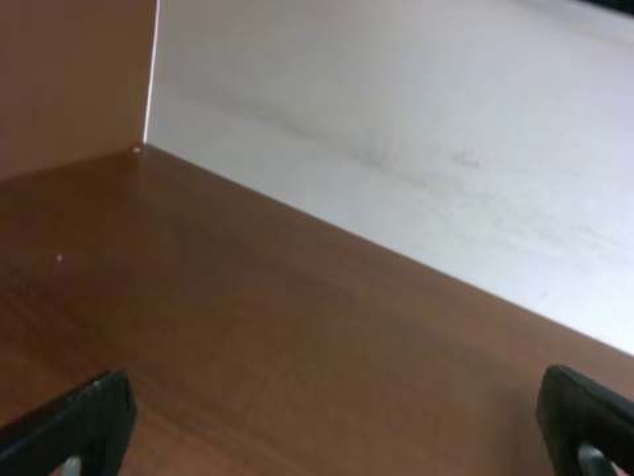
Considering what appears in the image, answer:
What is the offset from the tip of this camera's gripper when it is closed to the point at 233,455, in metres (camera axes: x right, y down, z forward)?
(-0.067, 0.129, 0.228)

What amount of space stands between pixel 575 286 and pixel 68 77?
748mm

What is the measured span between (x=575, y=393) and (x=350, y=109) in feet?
1.876

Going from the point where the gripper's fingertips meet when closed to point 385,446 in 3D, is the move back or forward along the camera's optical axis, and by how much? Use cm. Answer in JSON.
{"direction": "forward", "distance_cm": 26.8}

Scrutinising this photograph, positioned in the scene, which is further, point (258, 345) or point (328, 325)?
point (328, 325)

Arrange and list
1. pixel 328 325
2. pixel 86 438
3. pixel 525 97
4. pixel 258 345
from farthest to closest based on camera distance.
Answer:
pixel 525 97 → pixel 328 325 → pixel 258 345 → pixel 86 438

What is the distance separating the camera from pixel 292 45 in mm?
608

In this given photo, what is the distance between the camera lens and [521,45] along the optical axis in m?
0.504

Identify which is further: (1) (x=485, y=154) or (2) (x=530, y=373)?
(1) (x=485, y=154)

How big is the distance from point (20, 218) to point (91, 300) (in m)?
0.165

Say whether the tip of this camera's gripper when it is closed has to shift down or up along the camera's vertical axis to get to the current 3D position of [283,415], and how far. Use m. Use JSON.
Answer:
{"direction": "down", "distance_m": 0.117}

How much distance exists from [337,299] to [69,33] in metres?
0.478

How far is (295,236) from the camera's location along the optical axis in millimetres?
624

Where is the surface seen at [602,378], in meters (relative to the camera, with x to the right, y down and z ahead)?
(0.362, 0.179, 0.519)

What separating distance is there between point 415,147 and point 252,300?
30.9cm

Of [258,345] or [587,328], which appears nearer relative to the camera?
[258,345]

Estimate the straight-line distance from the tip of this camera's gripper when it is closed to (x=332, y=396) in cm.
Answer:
32.0

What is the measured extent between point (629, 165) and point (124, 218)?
63.2 cm

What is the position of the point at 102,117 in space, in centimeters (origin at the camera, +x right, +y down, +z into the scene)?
(-32.1, -18.1, 65.9)

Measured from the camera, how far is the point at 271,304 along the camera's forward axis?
0.484 metres

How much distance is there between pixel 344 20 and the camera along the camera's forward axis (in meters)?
0.571

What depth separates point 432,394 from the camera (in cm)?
42.8

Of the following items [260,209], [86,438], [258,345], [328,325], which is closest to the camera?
[86,438]

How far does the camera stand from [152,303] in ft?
1.438

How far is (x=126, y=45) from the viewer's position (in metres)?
0.644

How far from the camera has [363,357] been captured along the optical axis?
448 mm

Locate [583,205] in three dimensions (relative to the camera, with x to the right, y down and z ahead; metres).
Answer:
(0.349, -0.042, 0.541)
